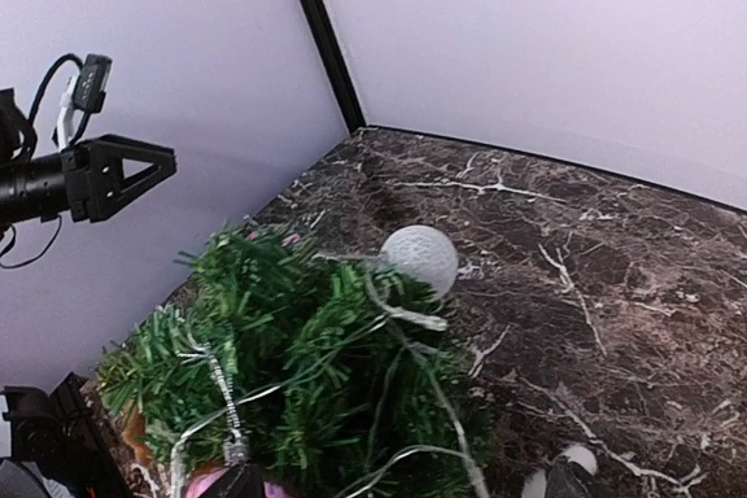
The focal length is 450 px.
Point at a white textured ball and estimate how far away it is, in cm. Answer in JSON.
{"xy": [422, 253], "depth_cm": 26.3}
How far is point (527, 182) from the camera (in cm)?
60.9
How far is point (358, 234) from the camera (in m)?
0.621
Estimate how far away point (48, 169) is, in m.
0.292
